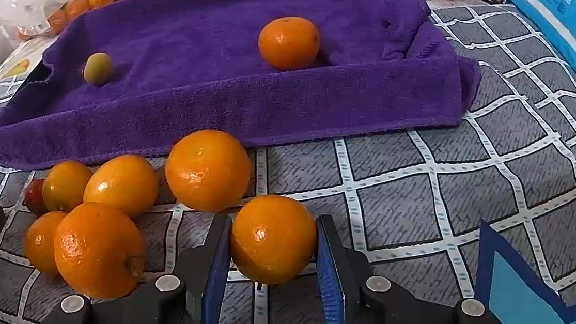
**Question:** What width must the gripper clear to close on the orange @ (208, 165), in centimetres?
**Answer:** 3.9 centimetres.

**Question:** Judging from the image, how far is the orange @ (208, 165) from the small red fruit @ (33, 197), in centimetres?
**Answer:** 11.8 centimetres.

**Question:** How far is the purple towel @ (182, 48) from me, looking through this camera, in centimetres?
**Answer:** 25.8 centimetres.

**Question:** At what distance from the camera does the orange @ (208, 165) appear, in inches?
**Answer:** 5.3 inches.

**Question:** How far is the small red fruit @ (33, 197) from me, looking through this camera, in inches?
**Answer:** 5.9 inches.

